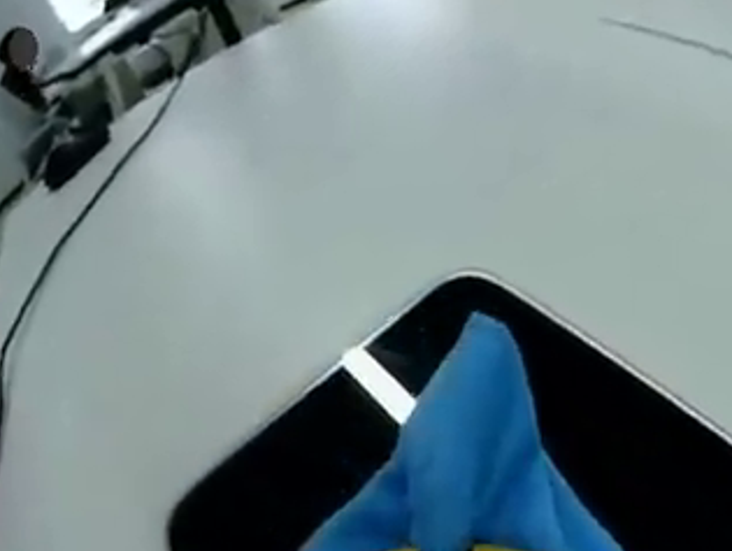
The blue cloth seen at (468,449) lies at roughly 0.108 metres from the camera.
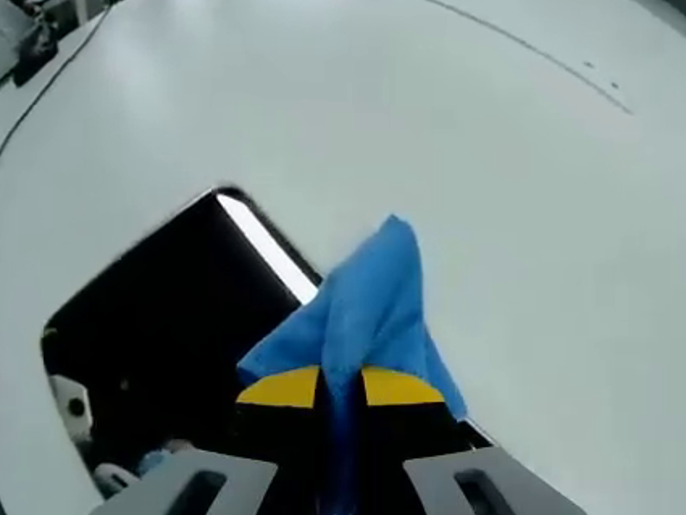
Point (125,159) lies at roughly 0.202 metres from the camera.
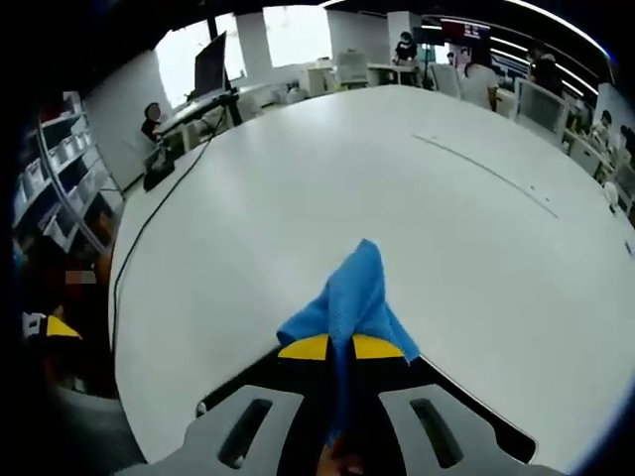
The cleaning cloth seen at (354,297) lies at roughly 0.116 metres from the camera.
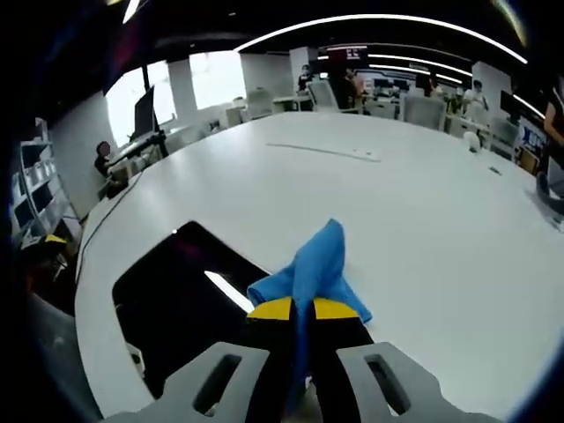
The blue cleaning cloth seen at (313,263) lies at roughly 0.116 metres from the camera.
